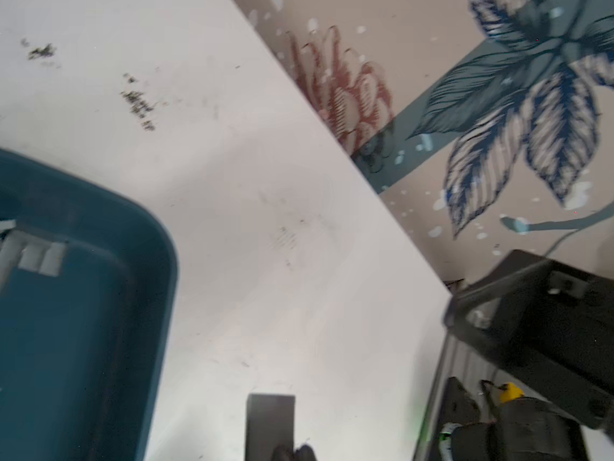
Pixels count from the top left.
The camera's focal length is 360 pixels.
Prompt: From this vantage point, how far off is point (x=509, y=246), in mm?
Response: 622 mm

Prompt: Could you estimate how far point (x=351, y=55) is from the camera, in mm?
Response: 596 mm

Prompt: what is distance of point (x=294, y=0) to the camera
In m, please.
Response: 0.601 m

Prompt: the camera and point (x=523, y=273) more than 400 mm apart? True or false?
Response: false

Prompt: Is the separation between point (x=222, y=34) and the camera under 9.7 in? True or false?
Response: false

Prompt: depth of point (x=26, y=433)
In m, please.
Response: 0.217 m

